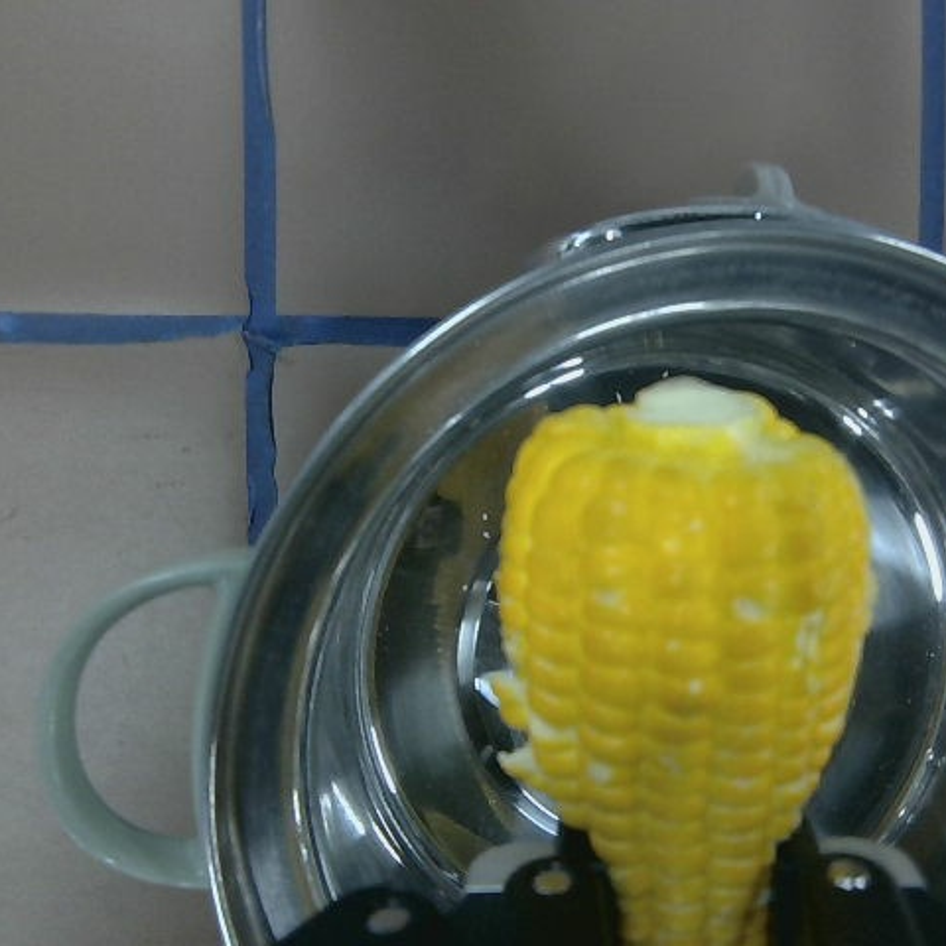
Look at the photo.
Q: Still short of the pot handle near x=158, y=858 after the jaws advance 5.2 cm straight ahead?
(1) No (2) Yes
A: (1) No
Q: Along the gripper frame's vertical axis, how far is the corn near x=684, y=566 from where the gripper points?
(1) up by 5.3 cm (2) down by 5.3 cm
A: (1) up by 5.3 cm
Q: am i left of the pot handle near x=158, y=858
(1) No (2) Yes
A: (1) No
Q: I'd like the distance from the camera to the corn near x=684, y=566.
(1) 10.4 cm (2) 5.8 cm (3) 18.9 cm (4) 3.2 cm
A: (1) 10.4 cm
Q: Based on the wrist camera, what up or down move of the end effector aligns it with the pot handle near x=158, y=858?
(1) down by 2.7 cm (2) up by 2.7 cm
A: (1) down by 2.7 cm
